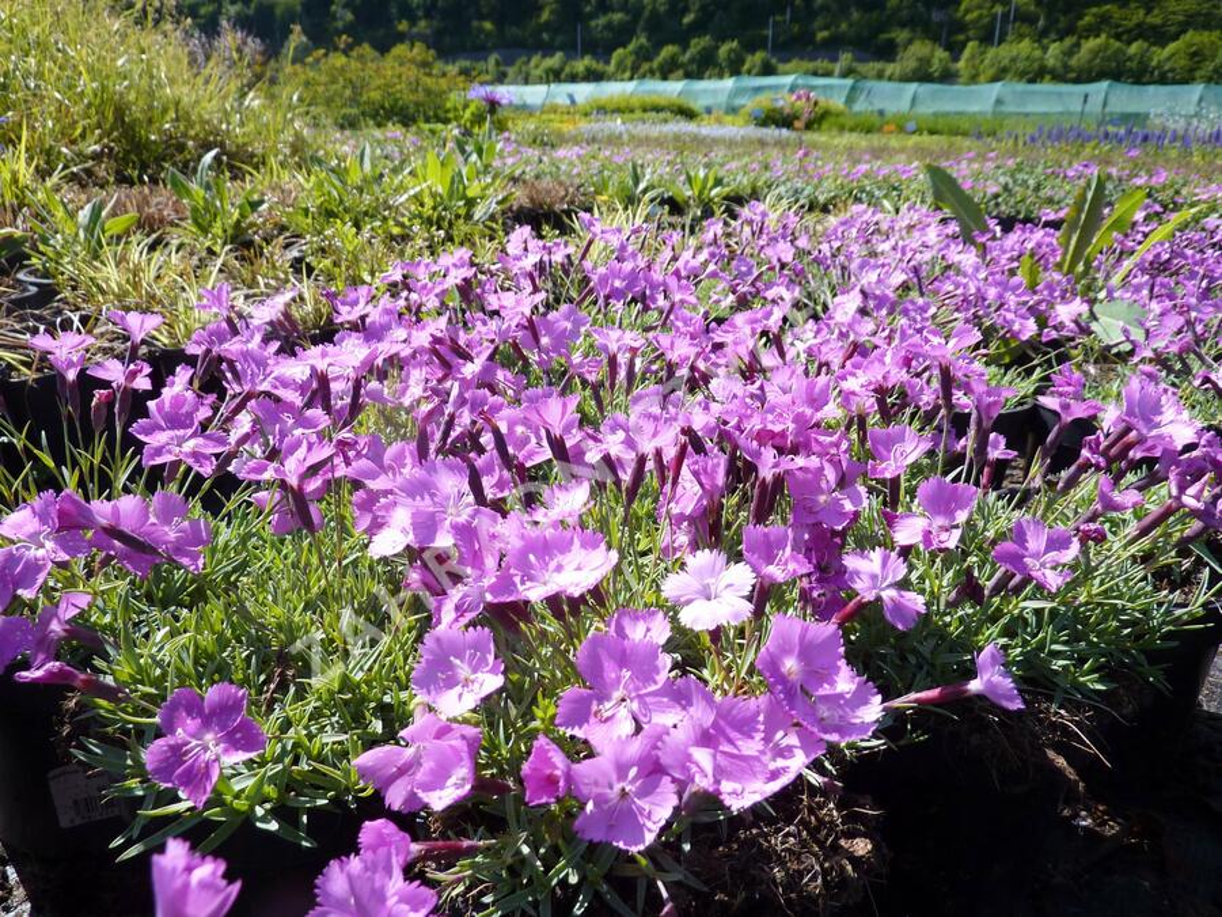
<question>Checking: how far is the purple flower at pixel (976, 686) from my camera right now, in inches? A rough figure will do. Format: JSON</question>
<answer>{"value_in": 13}</answer>
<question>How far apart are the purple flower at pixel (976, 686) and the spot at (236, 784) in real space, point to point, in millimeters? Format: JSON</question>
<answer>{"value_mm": 233}</answer>
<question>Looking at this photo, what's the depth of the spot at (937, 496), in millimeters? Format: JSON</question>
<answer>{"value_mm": 357}</answer>
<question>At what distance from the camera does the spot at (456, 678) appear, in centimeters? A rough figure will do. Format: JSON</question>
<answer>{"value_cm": 32}</answer>
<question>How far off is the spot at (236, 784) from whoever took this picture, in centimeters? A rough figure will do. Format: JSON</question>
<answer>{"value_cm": 34}</answer>
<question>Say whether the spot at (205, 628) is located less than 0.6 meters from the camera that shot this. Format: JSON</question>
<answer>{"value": true}</answer>
